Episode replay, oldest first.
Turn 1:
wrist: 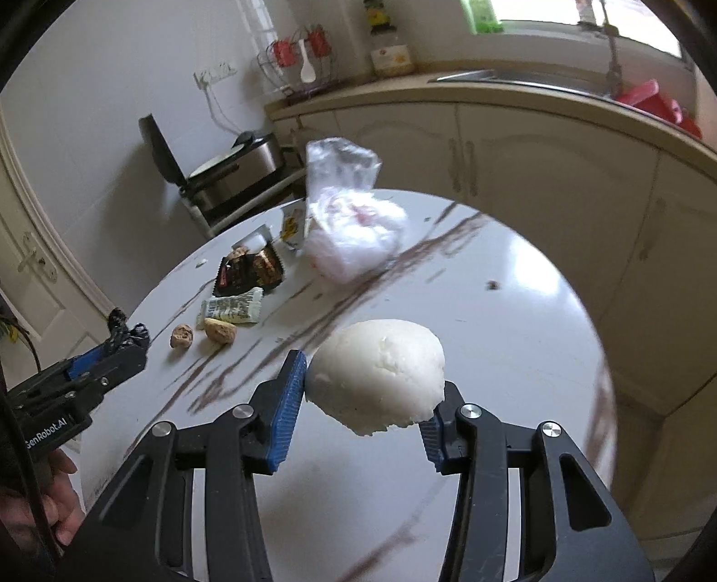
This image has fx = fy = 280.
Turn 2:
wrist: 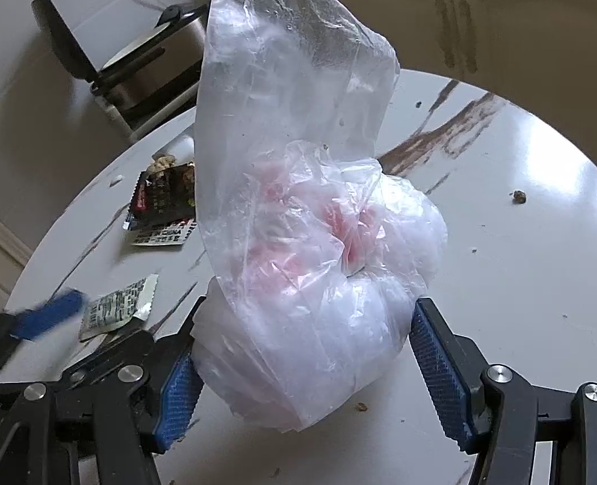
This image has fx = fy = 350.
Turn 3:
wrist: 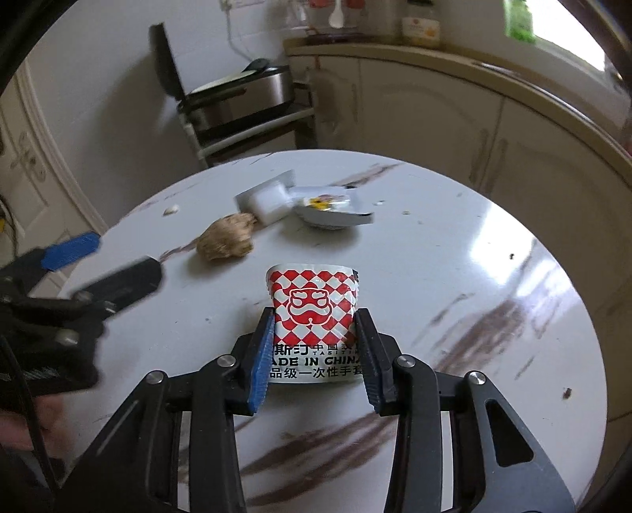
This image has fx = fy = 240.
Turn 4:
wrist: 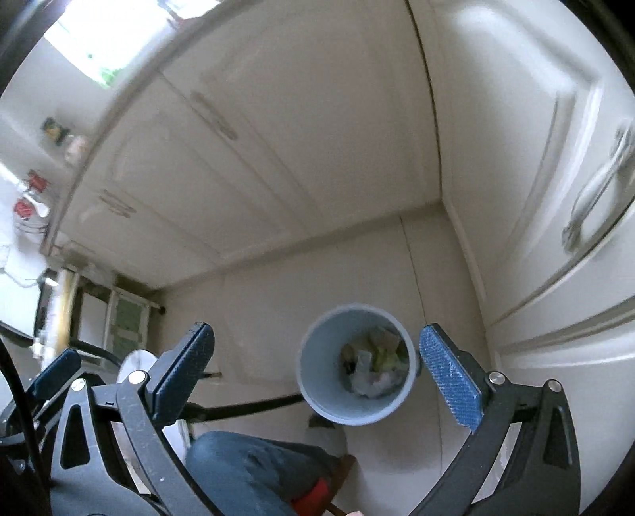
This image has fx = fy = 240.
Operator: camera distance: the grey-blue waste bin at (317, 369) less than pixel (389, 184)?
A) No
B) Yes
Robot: B
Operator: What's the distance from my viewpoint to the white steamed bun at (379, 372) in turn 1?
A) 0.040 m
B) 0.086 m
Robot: B
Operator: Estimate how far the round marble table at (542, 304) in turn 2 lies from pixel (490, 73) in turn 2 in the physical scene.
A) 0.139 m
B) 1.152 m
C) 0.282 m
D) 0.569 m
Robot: D
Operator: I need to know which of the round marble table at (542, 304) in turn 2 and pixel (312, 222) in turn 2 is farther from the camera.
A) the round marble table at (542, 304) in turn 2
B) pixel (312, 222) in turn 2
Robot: A
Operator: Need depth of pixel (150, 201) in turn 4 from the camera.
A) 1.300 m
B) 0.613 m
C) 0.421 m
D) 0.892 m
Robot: B
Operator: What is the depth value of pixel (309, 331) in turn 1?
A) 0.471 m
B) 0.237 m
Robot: B
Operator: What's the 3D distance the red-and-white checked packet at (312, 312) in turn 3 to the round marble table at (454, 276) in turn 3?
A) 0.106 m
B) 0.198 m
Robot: A
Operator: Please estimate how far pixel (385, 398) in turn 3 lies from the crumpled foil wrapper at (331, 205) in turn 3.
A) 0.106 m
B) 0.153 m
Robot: B
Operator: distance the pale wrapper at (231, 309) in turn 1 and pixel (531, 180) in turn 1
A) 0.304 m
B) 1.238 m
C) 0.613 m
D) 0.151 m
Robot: C
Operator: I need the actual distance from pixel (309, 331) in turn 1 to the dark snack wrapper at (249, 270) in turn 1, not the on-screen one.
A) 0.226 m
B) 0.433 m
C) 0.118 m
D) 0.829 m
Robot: C
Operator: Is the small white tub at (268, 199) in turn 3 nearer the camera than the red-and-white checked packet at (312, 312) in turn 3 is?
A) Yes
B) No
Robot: B
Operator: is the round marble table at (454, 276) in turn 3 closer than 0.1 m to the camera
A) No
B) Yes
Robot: A
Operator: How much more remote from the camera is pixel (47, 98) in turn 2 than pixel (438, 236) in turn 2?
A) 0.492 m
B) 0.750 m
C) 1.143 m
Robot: B
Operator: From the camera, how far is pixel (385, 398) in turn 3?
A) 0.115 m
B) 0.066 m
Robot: B
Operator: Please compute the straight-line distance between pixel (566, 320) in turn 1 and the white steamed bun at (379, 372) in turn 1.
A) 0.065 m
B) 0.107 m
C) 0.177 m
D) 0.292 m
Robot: C
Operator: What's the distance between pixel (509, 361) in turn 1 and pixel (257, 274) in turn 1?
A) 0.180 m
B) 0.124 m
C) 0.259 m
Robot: C
